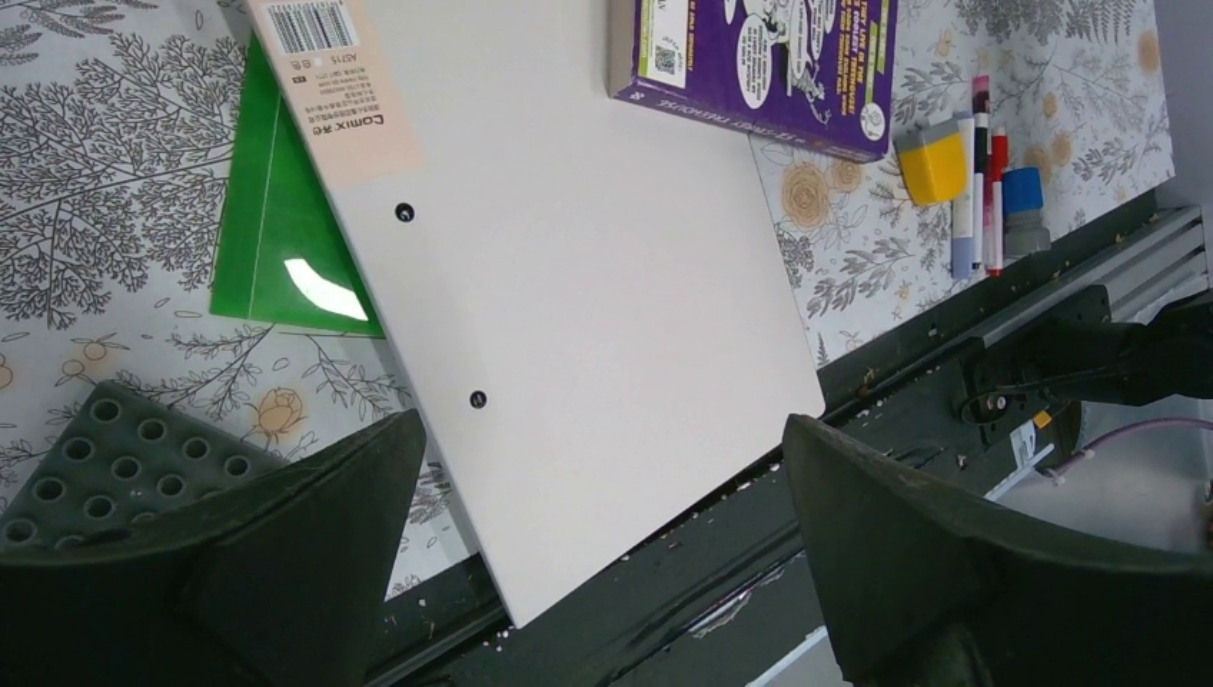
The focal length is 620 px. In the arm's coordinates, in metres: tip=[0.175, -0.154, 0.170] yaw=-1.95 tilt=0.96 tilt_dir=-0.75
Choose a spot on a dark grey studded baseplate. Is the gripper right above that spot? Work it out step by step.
Dark grey studded baseplate: at (136, 461)
Where the gripper would land: (461, 389)
Offset right in the image ≈ -0.120 m
Offset up in the image ≈ -0.024 m
Image right, in the arm's axes = (cos(yaw), sin(yaw)) = (cos(-1.95), sin(-1.95)) = (-0.370, -0.929)
Image up, in the arm's axes = (-sin(yaw), cos(yaw)) = (0.929, -0.370)
Move = offset right · image right + offset up · image up = -0.120 · (-0.370, -0.929) + (-0.024) · (0.929, -0.370) = (0.022, 0.120) m
Goal = tip + move = (0.175, -0.154) + (0.022, 0.120) = (0.197, -0.034) m
Distance to move = √(0.022² + 0.120²) = 0.122 m
Lined up (within 0.02 m)? 0.122 ≥ 0.02, so no
